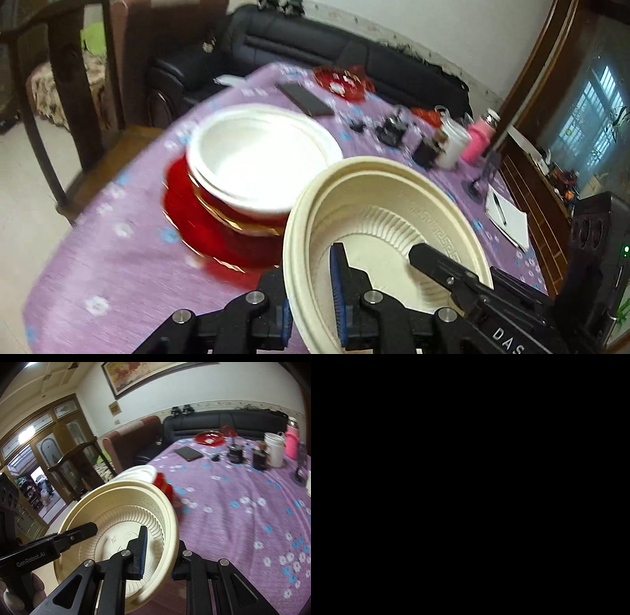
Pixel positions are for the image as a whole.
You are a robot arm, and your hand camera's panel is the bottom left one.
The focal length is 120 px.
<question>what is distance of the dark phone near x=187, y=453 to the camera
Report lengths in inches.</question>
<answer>20.2 inches.</answer>
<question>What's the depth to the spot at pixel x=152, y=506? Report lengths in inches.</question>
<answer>5.1 inches.</answer>
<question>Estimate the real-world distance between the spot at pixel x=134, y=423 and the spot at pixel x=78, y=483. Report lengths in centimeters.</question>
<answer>229.0 centimeters.</answer>
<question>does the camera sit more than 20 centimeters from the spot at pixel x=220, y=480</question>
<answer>Yes.</answer>
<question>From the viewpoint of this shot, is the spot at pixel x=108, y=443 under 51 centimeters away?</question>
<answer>No.</answer>
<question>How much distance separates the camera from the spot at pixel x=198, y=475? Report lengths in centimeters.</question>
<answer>37.1 centimeters.</answer>
